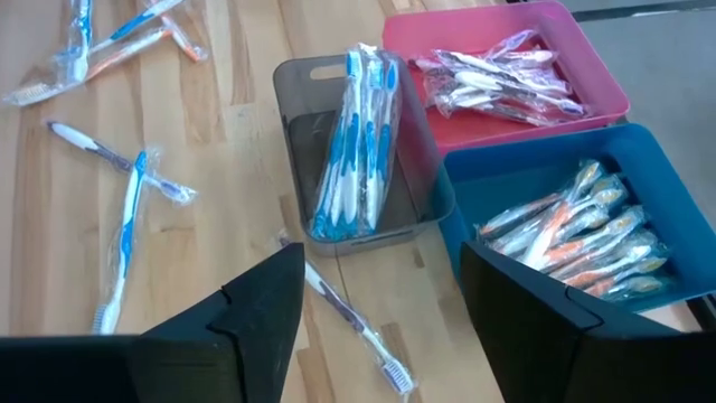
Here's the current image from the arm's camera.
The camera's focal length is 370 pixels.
1. Relative to the gripper, which way, right or left in the camera view, is the toothbrush at (107, 311)'s sideways misalignment?
a. right b. left
b. left
2. To drag the toothbrush at (107, 311) toward the middle of the image, which side of it do you hold, right or left?
a. left b. right
b. right
